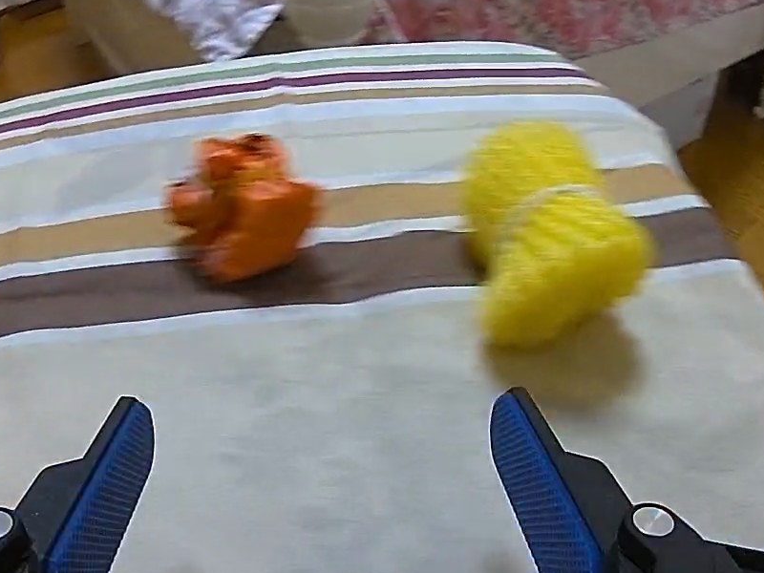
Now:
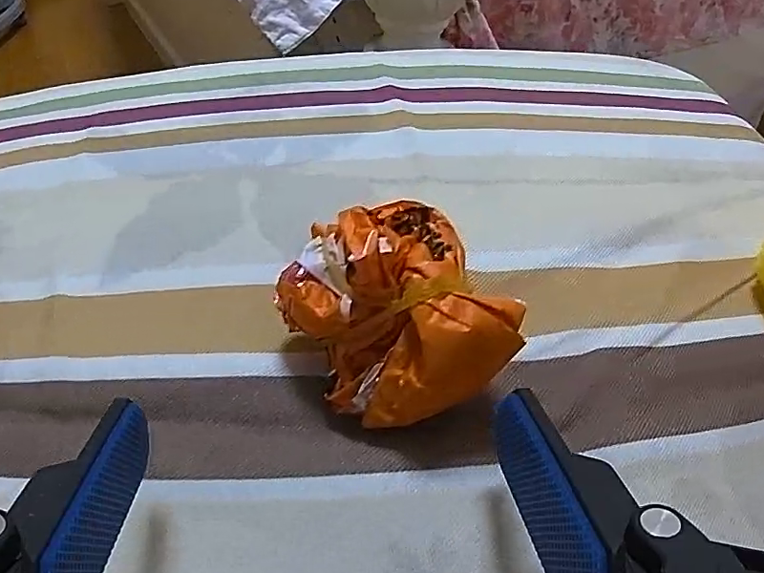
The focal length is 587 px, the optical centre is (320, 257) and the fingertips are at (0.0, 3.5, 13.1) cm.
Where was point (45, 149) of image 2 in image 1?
[13, 139]
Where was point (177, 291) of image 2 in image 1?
[104, 219]
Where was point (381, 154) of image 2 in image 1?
[257, 124]
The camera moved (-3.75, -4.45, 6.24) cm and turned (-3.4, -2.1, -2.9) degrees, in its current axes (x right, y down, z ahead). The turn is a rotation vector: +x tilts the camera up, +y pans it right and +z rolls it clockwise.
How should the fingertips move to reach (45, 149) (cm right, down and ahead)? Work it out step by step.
In image 1: (13, 139)
Lens distortion: too large to triangulate
Depth ≈ 22.9 cm
Right of the camera ≈ -11.8 cm
Down from the camera ≈ -4.6 cm
From the fingertips = (right, down, depth) − fingertips = (-11.8, -4.6, 22.9) − (0.0, 3.5, 13.1) = (-11.8, -8.1, 9.8) cm
Is that point where the fingertips would close? no
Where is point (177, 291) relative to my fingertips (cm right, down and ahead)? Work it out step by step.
In image 1: (104, 219)
Lens distortion: small
With the camera's turn undone = (104, 219) rotated by (3.4, 2.1, 2.9) degrees = (130, 174)
Shift in y = 174 − 291 = -117 px
Pixels from centre = 174 − 257 = -83 px
Depth = (focal length × move down − pixels from centre × move ahead) ÷ shift = (587 × (-4.45) − (-83) × 6.24) ÷ (-117) = (-2612.15 − (-517.92)) ÷ (-117) = -2094.23 ÷ (-117) = 17.9 cm
Right of the camera ≈ -4.5 cm
Down from the camera ≈ 1.1 cm
From the fingertips = (right, down, depth) − fingertips = (-4.5, 1.1, 17.9) − (0.0, 3.5, 13.1) = (-4.5, -2.4, 4.8) cm
Is that point where the fingertips would close? no
